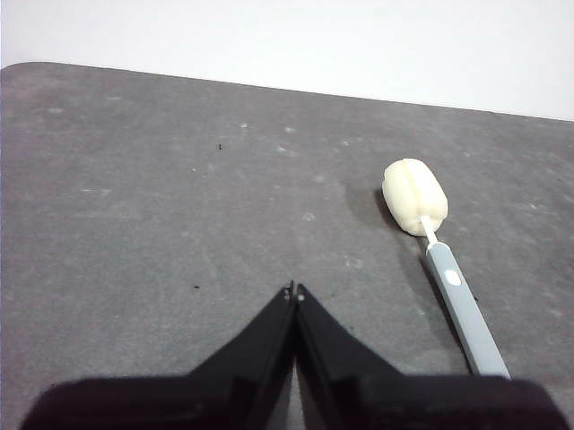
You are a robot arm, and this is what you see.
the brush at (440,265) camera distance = 32.3 centimetres.
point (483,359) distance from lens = 26.0 centimetres.
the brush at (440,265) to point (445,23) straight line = 51.0 centimetres.
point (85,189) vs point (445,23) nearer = Point (85,189).
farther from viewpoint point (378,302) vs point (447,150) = Point (447,150).
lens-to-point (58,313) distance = 25.5 centimetres.
